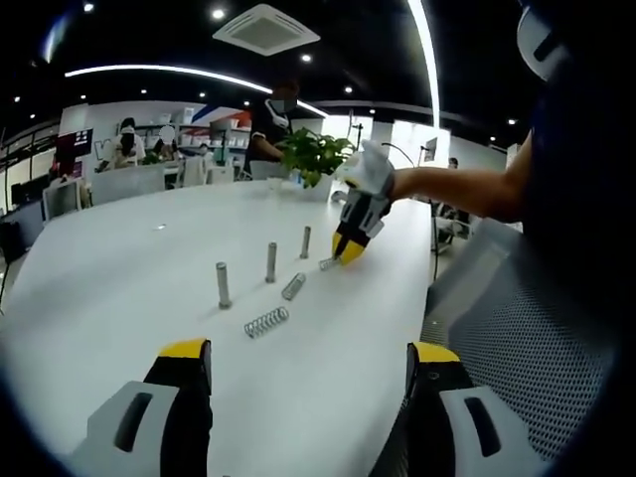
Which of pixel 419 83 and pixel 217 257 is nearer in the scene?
pixel 217 257

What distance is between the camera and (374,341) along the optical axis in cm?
21.0

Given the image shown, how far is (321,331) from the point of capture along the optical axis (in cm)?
21.9

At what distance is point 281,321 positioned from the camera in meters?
0.225

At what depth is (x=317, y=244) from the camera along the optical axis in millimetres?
448

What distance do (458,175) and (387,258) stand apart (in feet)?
0.741

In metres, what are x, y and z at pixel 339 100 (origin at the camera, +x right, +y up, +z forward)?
(0.620, 3.605, 4.283)

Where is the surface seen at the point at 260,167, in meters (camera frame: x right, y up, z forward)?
(-0.393, 0.580, 1.436)

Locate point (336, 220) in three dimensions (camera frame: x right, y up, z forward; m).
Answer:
(0.069, 0.083, 0.658)

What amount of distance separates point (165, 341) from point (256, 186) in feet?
3.665

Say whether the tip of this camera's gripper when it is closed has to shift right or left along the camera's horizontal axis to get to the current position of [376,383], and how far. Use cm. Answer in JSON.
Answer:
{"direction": "right", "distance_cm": 5.3}

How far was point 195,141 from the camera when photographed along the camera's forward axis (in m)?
3.892

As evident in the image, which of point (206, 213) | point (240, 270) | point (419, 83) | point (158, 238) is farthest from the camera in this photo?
point (419, 83)

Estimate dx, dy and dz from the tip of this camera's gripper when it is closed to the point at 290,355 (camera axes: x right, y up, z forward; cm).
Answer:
(-2.6, -4.6, 6.7)

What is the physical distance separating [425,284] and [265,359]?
299mm

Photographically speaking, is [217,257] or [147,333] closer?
[147,333]

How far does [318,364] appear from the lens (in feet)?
0.578

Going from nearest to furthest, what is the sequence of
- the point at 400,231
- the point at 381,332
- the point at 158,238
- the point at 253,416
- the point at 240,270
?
the point at 253,416 → the point at 381,332 → the point at 240,270 → the point at 158,238 → the point at 400,231

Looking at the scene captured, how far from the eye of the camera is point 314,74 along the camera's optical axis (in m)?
3.343

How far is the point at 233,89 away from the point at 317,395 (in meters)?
5.742

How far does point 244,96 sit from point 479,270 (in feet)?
18.725

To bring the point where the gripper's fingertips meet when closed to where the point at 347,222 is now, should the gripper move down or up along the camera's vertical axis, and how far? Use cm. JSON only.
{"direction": "up", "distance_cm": 10.0}

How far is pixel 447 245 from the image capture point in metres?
2.823

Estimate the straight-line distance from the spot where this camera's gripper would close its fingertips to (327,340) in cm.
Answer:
10.0

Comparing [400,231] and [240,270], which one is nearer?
[240,270]

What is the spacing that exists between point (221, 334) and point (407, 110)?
548.5 cm

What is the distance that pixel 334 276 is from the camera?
333 mm
